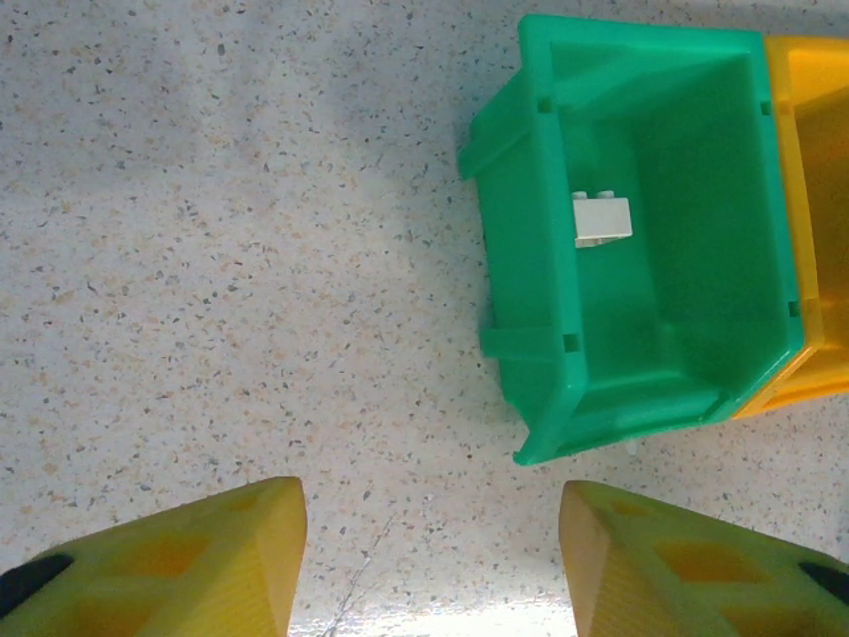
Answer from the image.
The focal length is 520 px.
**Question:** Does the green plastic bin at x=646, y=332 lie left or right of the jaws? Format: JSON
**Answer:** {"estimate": "right"}

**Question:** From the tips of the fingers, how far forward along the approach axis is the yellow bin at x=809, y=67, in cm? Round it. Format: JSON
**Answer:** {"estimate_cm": 21}

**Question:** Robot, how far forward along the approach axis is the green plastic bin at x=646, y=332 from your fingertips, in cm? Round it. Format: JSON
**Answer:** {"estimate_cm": 19}

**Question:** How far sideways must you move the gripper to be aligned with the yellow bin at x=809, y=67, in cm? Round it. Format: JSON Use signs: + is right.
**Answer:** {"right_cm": 18}

